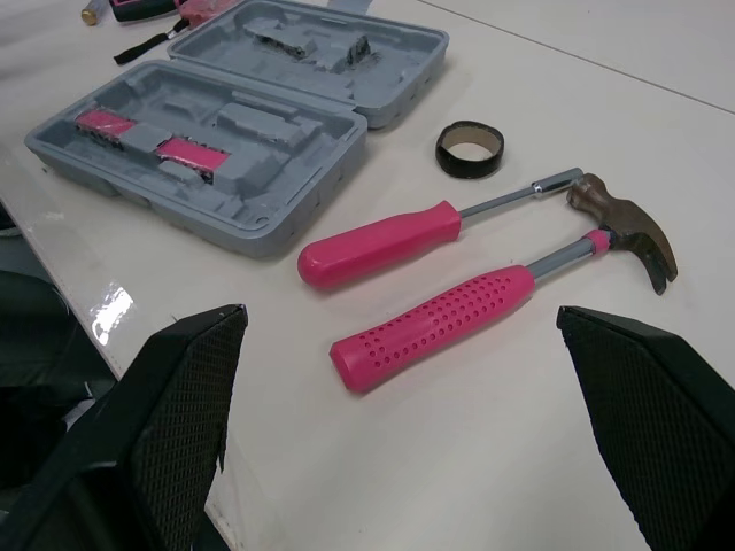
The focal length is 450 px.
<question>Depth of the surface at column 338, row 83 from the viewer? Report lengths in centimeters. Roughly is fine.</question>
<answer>33 cm</answer>
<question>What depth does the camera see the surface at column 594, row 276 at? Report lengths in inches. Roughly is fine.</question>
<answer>9 in</answer>
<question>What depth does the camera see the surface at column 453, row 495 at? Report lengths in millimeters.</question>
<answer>163 mm</answer>
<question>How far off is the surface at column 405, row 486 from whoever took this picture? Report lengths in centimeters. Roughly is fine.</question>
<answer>17 cm</answer>
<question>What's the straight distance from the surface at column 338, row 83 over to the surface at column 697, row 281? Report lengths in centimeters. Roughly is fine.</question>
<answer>26 cm</answer>
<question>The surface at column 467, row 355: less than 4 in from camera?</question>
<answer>no</answer>
